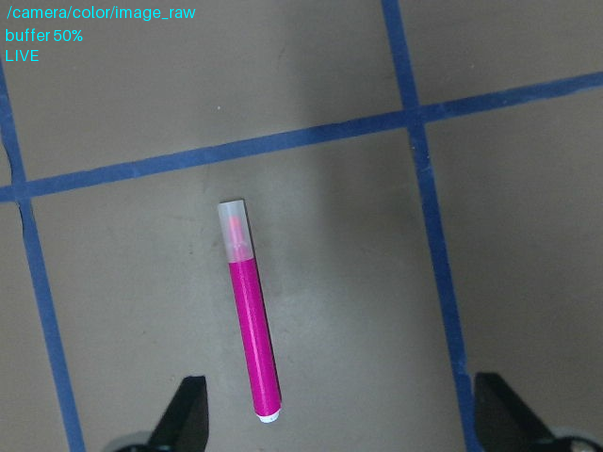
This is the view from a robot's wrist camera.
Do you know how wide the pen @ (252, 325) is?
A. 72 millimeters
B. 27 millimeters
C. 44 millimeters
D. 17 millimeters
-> D
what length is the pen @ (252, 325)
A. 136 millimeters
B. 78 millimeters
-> A
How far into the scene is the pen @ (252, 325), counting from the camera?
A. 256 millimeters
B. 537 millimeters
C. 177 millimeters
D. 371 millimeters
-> A
